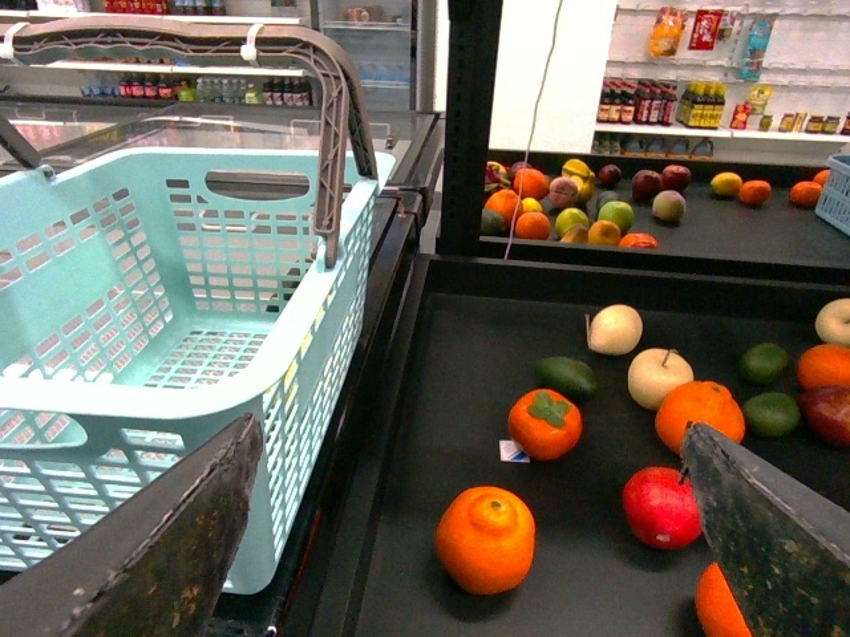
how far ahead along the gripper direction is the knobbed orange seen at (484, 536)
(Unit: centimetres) 22.5
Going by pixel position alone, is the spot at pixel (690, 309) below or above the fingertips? above
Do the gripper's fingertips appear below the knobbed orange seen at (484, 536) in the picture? no
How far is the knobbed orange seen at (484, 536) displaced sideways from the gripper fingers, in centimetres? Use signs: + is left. -4.3
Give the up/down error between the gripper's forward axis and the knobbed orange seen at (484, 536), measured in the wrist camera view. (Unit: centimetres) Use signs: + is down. +31.8
